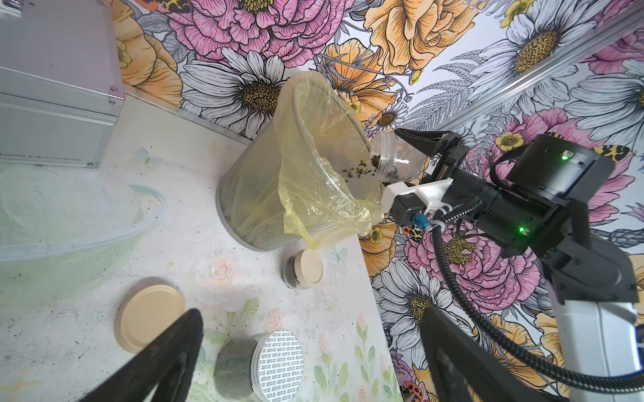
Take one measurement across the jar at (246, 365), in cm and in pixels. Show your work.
Physical size ~ 14.3 cm
Endpoints: (215, 365), (303, 365)
Size in pixels = 303 - 215 = 88 px
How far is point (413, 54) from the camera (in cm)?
55.4
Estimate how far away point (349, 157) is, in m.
0.511
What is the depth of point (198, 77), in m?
0.479
